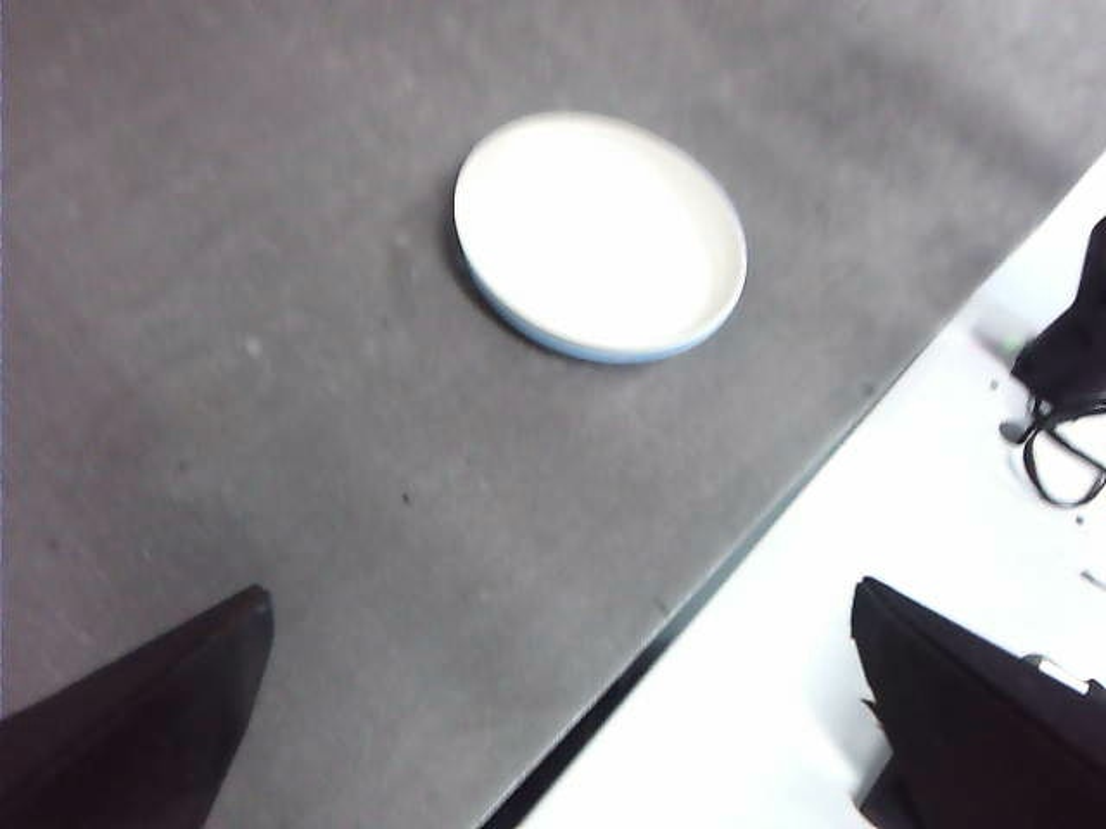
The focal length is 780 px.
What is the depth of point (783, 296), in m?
0.573
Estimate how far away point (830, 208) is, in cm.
62.1
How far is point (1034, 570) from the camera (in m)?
0.493
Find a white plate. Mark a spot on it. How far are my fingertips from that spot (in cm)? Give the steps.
Where the fingertips would meet: at (572, 603), depth ≈ 12.3 cm
White plate: at (605, 242), depth ≈ 55.6 cm
Forward = object depth − fingertip depth = 55.6 − 12.3 = 43.3 cm
Right of the fingertips ≈ 2.7 cm
Down from the fingertips ≈ -15.2 cm
Distance = √(forward² + right² + down²) = √(43.3² + 2.7² + (-15.2)²) = 46.0 cm
